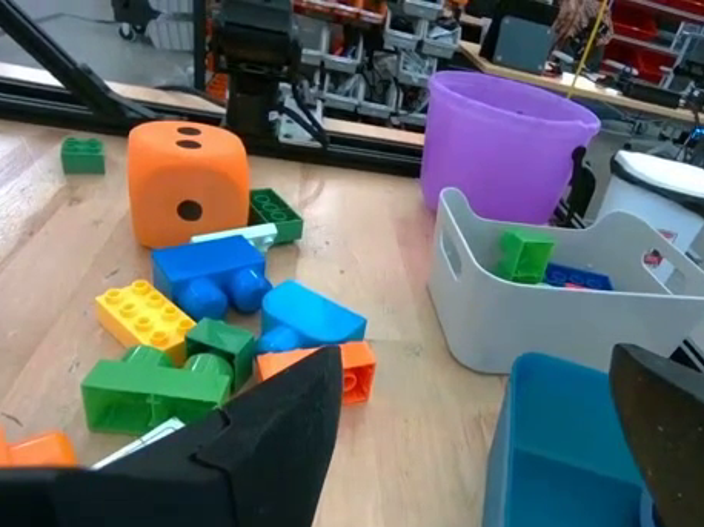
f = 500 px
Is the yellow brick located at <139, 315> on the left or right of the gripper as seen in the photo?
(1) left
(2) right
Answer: 1
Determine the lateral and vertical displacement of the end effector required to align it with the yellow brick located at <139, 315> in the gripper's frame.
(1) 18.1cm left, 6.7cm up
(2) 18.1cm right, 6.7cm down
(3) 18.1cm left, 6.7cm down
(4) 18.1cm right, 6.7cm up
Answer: 3
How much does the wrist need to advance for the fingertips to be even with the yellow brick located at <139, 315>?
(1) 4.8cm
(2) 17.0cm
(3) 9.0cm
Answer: 2
